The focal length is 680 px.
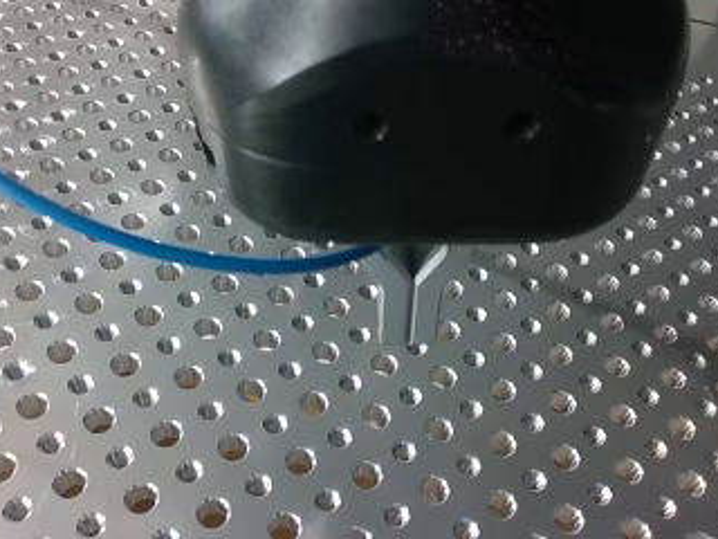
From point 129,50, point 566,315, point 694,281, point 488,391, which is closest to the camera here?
point 488,391

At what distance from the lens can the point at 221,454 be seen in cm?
19.3

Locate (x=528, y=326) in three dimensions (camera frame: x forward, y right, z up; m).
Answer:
(0.240, 0.060, -0.020)

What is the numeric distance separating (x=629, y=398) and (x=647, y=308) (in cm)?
4.4

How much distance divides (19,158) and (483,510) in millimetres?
211

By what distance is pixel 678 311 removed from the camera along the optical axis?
0.835ft

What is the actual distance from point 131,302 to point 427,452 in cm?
10.8

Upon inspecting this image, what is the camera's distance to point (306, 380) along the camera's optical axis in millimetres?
213

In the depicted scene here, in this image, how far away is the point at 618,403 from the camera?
223 mm

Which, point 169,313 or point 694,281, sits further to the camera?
point 694,281

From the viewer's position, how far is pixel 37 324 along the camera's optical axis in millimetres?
216

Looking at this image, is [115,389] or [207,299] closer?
[115,389]

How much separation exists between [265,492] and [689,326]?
164 mm

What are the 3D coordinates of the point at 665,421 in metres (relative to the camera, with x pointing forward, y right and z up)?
(0.220, 0.099, -0.049)

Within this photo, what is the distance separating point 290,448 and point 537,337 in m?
0.10

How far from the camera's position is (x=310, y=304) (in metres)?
0.23

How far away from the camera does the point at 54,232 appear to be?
0.24 meters

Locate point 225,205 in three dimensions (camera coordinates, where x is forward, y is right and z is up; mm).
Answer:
(259, -51, 24)

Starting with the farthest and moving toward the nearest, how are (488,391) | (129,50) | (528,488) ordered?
(129,50) → (488,391) → (528,488)

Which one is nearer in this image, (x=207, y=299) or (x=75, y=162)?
(x=207, y=299)

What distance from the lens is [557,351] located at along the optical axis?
234mm

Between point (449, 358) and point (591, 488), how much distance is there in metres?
0.06

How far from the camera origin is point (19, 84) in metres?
0.29
